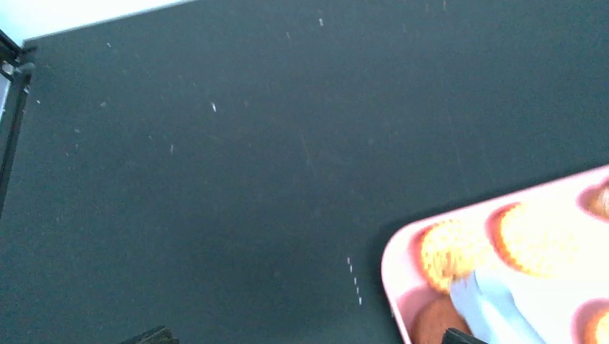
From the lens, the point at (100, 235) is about 242 millimeters away.
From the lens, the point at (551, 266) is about 191 millimeters away.
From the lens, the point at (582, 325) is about 180 millimeters away.
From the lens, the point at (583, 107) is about 258 millimeters away.
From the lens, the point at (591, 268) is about 195 millimeters away.
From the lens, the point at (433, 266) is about 195 millimeters away.
